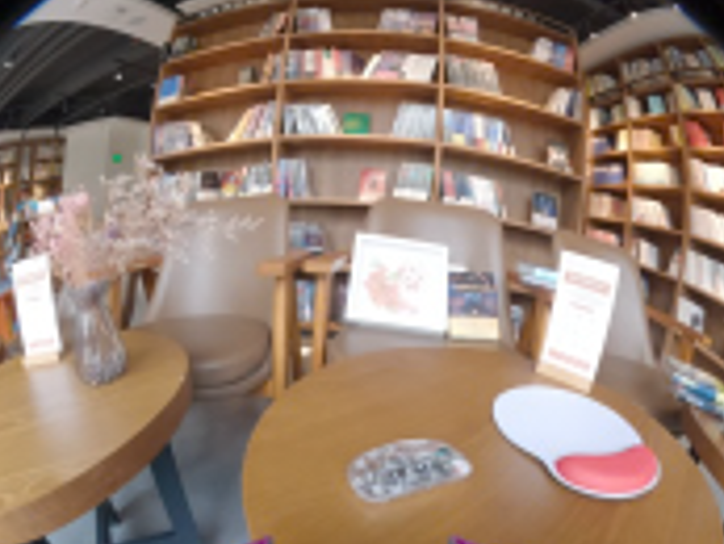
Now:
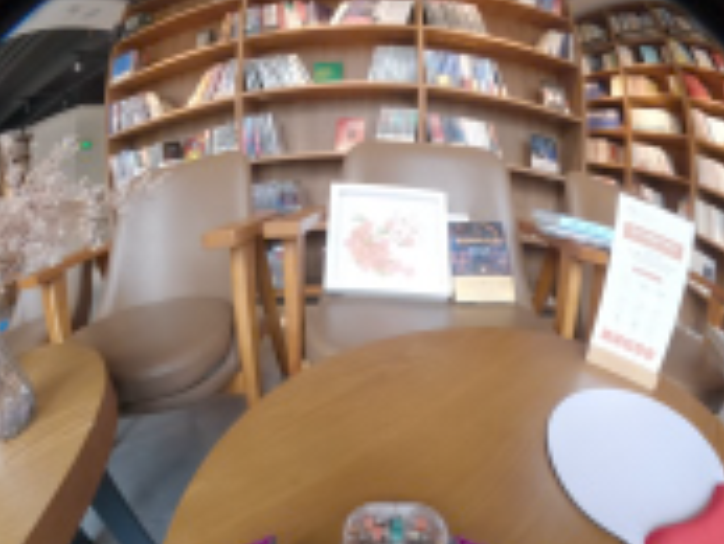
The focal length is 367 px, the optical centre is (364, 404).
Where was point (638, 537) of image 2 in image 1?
[550, 457]
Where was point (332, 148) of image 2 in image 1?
[355, 197]
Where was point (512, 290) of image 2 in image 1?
[497, 330]
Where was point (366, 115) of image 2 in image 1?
[387, 167]
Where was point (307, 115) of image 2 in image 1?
[335, 162]
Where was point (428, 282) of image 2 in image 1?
[429, 320]
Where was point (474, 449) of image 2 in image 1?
[444, 407]
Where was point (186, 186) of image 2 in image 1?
[235, 218]
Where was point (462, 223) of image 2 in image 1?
[460, 273]
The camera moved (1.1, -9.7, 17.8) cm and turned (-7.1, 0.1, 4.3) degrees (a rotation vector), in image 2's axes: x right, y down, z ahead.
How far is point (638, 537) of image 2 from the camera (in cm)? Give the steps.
Same point in image 1: (550, 457)
Lens distortion: too large to triangulate
Depth ≈ 19.4 cm
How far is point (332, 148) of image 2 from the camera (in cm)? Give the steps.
Same point in image 1: (355, 197)
Lens distortion: too large to triangulate
Depth ≈ 164.3 cm
